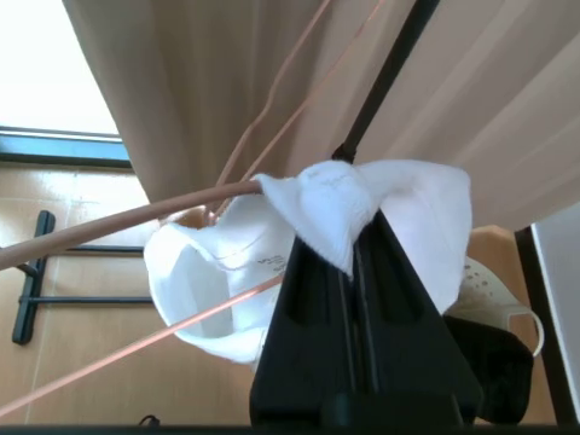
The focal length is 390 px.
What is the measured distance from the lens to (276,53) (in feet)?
2.263

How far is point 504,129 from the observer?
851 mm

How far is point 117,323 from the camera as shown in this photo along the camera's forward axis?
118.3 centimetres

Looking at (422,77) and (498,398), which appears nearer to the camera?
(422,77)

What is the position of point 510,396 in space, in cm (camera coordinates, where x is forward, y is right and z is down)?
(95.6, 56.4, 45.9)

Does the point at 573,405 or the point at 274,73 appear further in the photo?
the point at 573,405

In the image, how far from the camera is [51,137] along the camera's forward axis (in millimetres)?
1312

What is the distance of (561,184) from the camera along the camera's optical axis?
3.616 feet

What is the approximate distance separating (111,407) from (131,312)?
26.4 cm

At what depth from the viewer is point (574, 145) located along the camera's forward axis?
0.911m

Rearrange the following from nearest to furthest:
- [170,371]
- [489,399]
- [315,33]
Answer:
[315,33], [489,399], [170,371]

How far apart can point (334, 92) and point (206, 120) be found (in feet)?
0.968

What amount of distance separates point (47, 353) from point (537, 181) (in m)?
1.488

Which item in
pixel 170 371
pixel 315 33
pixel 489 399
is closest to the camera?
pixel 315 33

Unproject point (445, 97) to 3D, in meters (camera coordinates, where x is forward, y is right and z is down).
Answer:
(0.762, 0.312, -0.242)

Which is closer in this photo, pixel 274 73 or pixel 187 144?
pixel 274 73

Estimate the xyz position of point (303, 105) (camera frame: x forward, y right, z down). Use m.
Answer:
(0.719, 0.026, -0.207)

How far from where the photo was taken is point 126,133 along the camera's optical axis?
0.827 m

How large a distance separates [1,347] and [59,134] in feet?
2.202

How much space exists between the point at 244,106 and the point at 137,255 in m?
0.689

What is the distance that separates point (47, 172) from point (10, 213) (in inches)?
6.72

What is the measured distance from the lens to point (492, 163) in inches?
38.80

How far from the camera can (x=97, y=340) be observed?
115.6 cm
